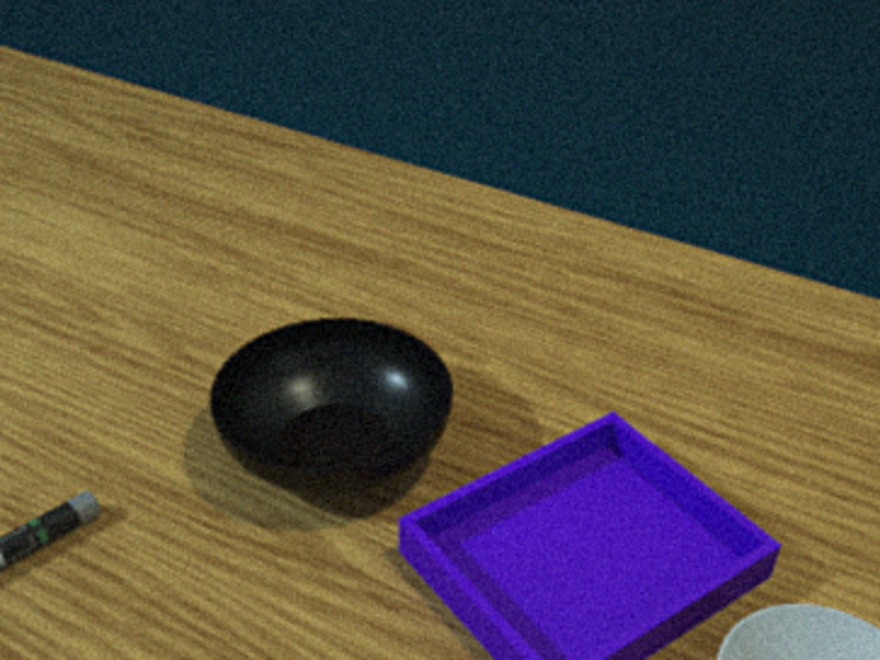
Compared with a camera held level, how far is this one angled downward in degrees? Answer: 37
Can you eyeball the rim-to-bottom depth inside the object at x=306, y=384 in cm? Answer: 3.9
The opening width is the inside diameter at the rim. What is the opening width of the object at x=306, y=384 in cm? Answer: 12.7
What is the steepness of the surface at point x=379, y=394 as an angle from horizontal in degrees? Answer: 30
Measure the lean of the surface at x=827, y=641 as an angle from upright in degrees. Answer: 48
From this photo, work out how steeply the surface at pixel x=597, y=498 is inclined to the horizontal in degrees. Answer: 0
